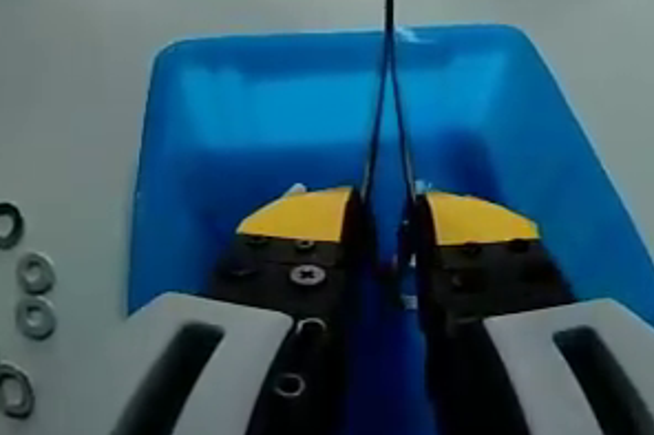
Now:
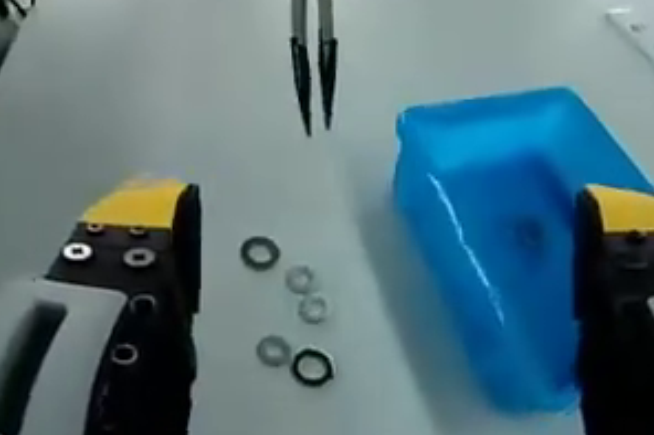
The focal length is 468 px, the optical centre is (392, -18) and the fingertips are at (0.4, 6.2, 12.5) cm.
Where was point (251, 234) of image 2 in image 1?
[1, 199]
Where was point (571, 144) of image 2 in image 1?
[508, 109]
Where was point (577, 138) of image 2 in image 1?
[519, 101]
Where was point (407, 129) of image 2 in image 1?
[164, 72]
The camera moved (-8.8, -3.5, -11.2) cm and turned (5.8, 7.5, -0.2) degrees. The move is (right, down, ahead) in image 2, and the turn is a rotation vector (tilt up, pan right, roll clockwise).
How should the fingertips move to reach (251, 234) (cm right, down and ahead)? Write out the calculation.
Same point in image 1: (1, 199)
Lens distortion: too large to triangulate
Depth by eye ≈ 20.2 cm
Right of the camera ≈ -7.0 cm
Down from the camera ≈ 12.6 cm
From the fingertips = (right, down, depth) - fingertips = (-7.0, 12.6, 20.2) - (0.4, 6.2, 12.5) = (-7.4, 6.4, 7.7) cm
Between the fingers? no
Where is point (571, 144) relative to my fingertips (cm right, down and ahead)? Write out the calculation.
Same point in image 1: (508, 109)
Lens distortion: too large to triangulate
Depth by eye ≈ 26.5 cm
Right of the camera ≈ 11.2 cm
Down from the camera ≈ 10.2 cm
From the fingertips = (right, down, depth) - fingertips = (11.2, 10.2, 26.5) - (0.4, 6.2, 12.5) = (10.8, 4.0, 14.0) cm
Between the fingers? no
